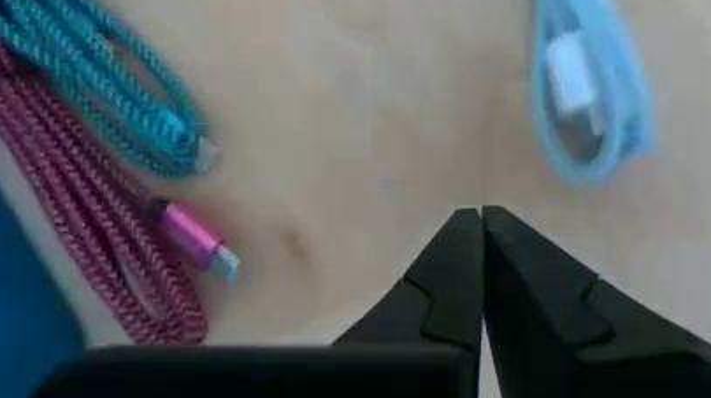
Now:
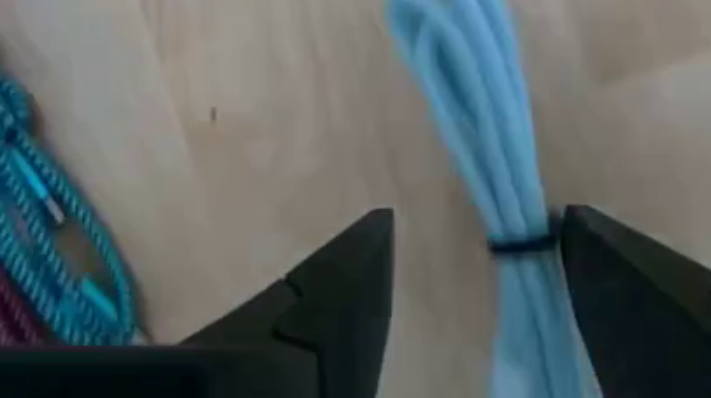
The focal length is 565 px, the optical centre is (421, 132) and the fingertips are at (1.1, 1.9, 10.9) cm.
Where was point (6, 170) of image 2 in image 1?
[56, 4]
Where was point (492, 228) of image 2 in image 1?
out of view
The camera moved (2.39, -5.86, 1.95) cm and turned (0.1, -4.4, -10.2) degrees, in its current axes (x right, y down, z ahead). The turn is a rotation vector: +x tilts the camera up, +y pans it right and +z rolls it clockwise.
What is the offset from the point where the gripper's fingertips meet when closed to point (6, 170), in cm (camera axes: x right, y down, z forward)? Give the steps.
In image 1: (56, 4)
Lens distortion: small
Without the rotation = (56, 4) rotated by (-0.1, 4.4, 10.2) degrees = (141, -46)
Parallax in y = -46 − 170 = -216 px
Pixels from centre = -46 − 132 = -178 px
Depth = (focal length × move down − pixels from centre × move ahead) / parallax = (565 × (-5.86) − (-178) × 1.95) / (-216) = (-3310.9 − (-347.1)) / (-216) = -2963.8 / (-216) = 13.7 cm
Right of the camera ≈ -10.2 cm
Down from the camera ≈ 1.0 cm
From the fingertips = (right, down, depth) − fingertips = (-10.2, 1.0, 13.7) − (1.1, 1.9, 10.9) = (-11.3, -0.9, 2.8) cm
Between the fingers? no
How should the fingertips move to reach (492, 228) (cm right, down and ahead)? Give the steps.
In image 1: out of view, so can't triangulate
Estimated depth ≈ 11.4 cm
Right of the camera = (x − centre x) × depth / focal length = (492 − 421) × 11.4 / 565 = 1.4 cm
Down from the camera = (y − centre y) × depth / focal length = (228 − 132) × 11.4 / 565 = 1.9 cm
From the fingertips = (right, down, depth) − fingertips = (1.4, 1.9, 11.4) − (1.1, 1.9, 10.9) = (0.3, 0.0, 0.5) cm
Between the fingers? yes
